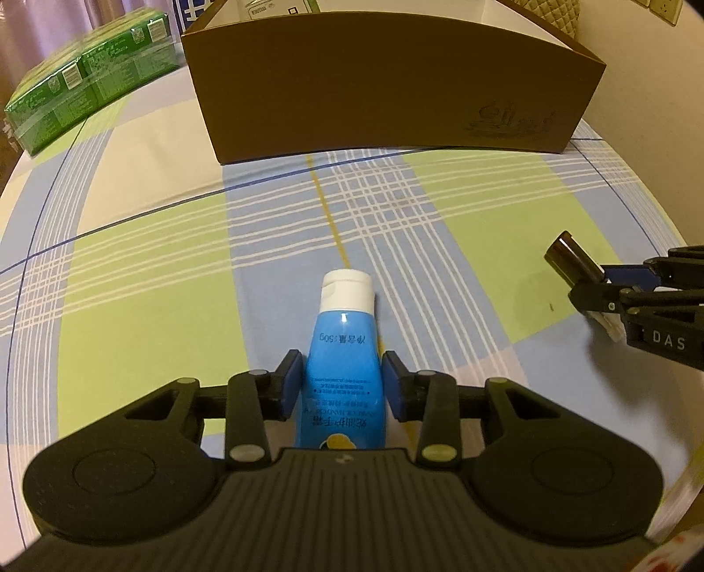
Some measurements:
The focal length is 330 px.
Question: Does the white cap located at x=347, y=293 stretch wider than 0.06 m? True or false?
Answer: false

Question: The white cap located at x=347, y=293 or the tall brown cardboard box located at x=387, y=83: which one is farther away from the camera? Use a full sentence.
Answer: Of the pair the white cap located at x=347, y=293 and the tall brown cardboard box located at x=387, y=83, the one farther out is the tall brown cardboard box.

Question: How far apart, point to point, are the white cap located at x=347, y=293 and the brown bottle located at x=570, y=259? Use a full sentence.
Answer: The vector from the white cap located at x=347, y=293 to the brown bottle located at x=570, y=259 has a length of 0.156 m.

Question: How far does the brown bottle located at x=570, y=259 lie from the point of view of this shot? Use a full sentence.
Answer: In camera coordinates, the brown bottle located at x=570, y=259 has a depth of 0.185 m.

